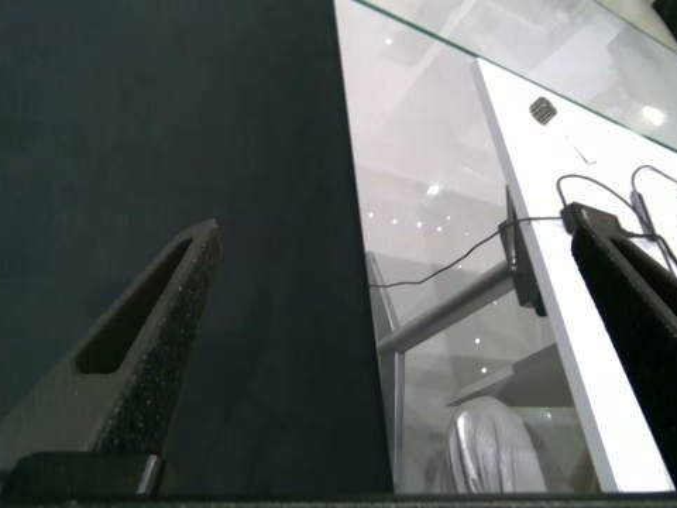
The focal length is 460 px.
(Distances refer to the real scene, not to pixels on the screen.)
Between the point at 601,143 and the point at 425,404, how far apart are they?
86.7cm

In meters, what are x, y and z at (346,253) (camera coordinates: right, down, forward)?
(0.009, -0.001, 0.509)

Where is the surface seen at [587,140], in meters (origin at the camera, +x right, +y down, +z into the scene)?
(0.534, -0.243, 0.959)

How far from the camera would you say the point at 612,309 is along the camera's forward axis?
0.340 ft

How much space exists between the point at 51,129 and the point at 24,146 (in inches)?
1.17

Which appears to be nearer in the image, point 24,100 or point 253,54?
point 24,100

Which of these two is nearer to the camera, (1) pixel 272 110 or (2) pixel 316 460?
(2) pixel 316 460

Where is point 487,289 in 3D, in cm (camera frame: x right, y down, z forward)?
(28.1, 6.8, 85.6)

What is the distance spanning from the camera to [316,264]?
484 mm

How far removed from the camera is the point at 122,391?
0.249 ft

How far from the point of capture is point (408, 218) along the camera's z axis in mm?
1797

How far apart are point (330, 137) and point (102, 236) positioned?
301 millimetres

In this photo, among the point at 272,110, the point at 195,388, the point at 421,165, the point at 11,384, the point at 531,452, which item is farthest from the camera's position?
the point at 421,165

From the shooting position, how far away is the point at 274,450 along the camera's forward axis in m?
0.378

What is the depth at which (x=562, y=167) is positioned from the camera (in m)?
0.845

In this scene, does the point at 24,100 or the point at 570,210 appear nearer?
the point at 24,100

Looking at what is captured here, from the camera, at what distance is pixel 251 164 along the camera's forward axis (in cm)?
51.0

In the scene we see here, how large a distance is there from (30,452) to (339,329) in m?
0.398

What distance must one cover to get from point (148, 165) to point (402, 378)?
34.49 inches

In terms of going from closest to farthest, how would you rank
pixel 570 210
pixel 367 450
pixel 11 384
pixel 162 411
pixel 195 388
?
pixel 162 411, pixel 11 384, pixel 195 388, pixel 367 450, pixel 570 210

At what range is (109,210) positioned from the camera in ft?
1.351

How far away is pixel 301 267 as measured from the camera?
1.558ft
